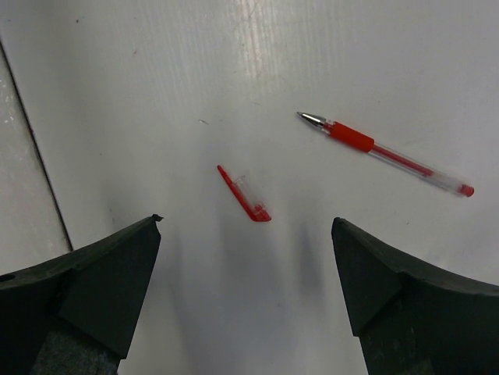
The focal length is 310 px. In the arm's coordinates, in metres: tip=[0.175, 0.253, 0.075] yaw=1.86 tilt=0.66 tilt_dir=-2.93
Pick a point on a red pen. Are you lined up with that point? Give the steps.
Red pen: pixel (337, 130)
Where the gripper would land if it went straight down: (242, 193)
Error right in the image ≈ 0.061 m
Error up in the image ≈ 0.042 m
Image right, in the arm's axes = (cos(yaw), sin(yaw)) = (cos(1.86), sin(1.86)) = (-0.285, 0.958)
Image up, in the arm's axes = (-sin(yaw), cos(yaw)) = (-0.958, -0.285)
Move = error right · image right + error up · image up = 0.061 · (-0.285, 0.958) + 0.042 · (-0.958, -0.285) = (-0.058, 0.046) m
Goal = tip + move = (0.175, 0.253) + (-0.058, 0.046) = (0.117, 0.299) m
Length of the move = √((-0.058)² + 0.046²) = 0.074 m
Lined up (within 0.02 m)? 0.074 ≥ 0.02, so no
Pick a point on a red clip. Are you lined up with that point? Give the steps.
Red clip: pixel (255, 208)
Where the gripper would land if it went straight down: (242, 193)
Error right in the image ≈ 0.009 m
Error up in the image ≈ -0.011 m
Image right, in the arm's axes = (cos(yaw), sin(yaw)) = (cos(1.86), sin(1.86)) = (-0.285, 0.958)
Image up, in the arm's axes = (-sin(yaw), cos(yaw)) = (-0.958, -0.285)
Move = error right · image right + error up · image up = 0.009 · (-0.285, 0.958) + (-0.011) · (-0.958, -0.285) = (0.008, 0.012) m
Goal = tip + move = (0.175, 0.253) + (0.008, 0.012) = (0.183, 0.265) m
Length of the move = √(0.008² + 0.012²) = 0.014 m
Lined up (within 0.02 m)? 0.014 < 0.02, so yes
